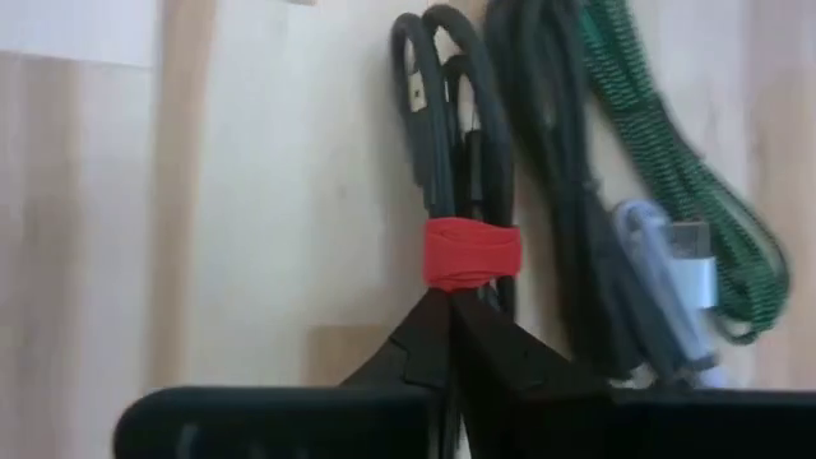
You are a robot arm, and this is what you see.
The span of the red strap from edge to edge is 1.7 cm.
